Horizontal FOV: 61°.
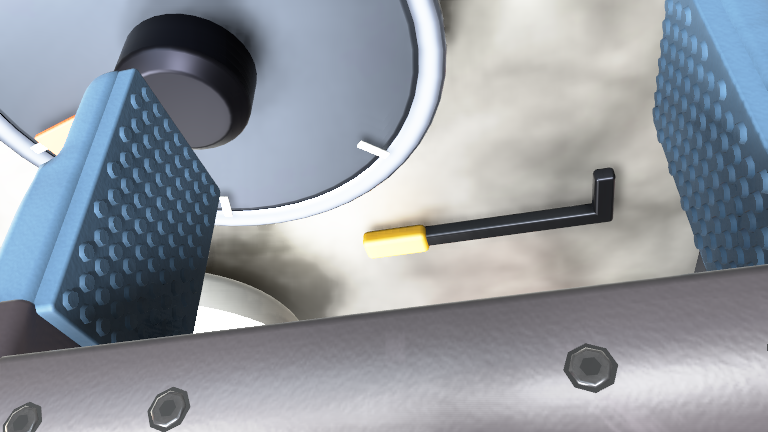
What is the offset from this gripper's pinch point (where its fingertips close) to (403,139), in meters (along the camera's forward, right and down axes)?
(0.140, 0.004, -0.007)

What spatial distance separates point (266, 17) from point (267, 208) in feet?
0.346

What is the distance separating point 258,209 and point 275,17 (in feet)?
0.353

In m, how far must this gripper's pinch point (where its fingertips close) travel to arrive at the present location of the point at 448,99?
0.161

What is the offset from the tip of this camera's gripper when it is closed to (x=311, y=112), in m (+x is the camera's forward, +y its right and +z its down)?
(0.130, -0.033, -0.017)

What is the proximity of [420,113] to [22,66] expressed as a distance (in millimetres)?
149

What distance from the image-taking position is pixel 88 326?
99 millimetres

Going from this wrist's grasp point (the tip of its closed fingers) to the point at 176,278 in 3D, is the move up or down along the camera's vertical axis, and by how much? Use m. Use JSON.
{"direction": "down", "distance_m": 0.036}

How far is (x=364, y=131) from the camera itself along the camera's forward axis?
0.267 m

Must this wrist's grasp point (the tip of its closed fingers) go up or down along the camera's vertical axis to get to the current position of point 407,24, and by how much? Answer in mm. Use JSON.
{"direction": "up", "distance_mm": 42}

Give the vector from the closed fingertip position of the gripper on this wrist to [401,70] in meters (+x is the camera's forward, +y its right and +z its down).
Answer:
(0.113, 0.002, -0.030)

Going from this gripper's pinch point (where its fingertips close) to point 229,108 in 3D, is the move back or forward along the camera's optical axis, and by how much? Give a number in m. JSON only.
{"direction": "forward", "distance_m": 0.098}

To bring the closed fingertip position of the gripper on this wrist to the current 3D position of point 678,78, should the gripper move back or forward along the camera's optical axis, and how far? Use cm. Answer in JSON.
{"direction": "back", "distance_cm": 1.9}

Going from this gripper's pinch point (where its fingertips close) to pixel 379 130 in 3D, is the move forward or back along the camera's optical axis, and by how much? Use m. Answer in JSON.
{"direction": "forward", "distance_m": 0.138}

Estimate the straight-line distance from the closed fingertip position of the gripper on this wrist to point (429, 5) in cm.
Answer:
10.1

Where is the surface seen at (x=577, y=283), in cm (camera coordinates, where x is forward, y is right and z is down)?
(40.4, 11.9, 4.2)

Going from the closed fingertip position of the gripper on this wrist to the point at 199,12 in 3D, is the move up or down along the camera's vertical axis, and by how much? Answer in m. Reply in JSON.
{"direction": "up", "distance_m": 0.045}

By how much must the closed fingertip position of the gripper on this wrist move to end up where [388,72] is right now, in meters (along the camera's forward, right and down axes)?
(0.114, -0.003, -0.029)

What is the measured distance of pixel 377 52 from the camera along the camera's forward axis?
0.774 ft

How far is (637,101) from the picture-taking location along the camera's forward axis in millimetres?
287
